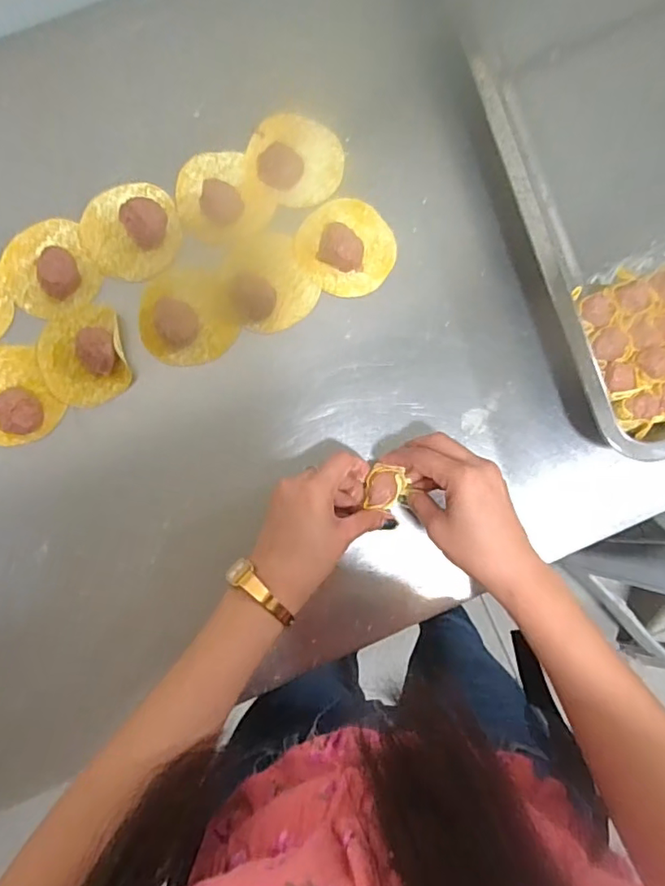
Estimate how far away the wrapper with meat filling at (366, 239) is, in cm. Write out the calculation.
Edge pixels: (314, 210), (381, 286)
Physical span ≈ 8.6 cm
Span in pixels = sqrt((381 - 314)^2 + (286 - 210)^2) = 101 px
Focal length ≈ 560 px
Distance from the camera = focal length * physical span / span in pixels = 560 * 8.6 / 101 = 47.7 cm
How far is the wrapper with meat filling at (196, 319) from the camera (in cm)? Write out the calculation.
Edge pixels: (138, 327), (240, 327)
Physical span ≈ 8.4 cm
Span in pixels = 240 - 138 = 102 px
Distance from the camera = focal length * physical span / span in pixels = 560 * 8.4 / 102 = 46.1 cm
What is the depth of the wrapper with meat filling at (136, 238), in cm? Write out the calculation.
Edge pixels: (79, 232), (181, 232)
Physical span ≈ 8.6 cm
Span in pixels = 181 - 79 = 102 px
Distance from the camera = focal length * physical span / span in pixels = 560 * 8.6 / 102 = 47.2 cm
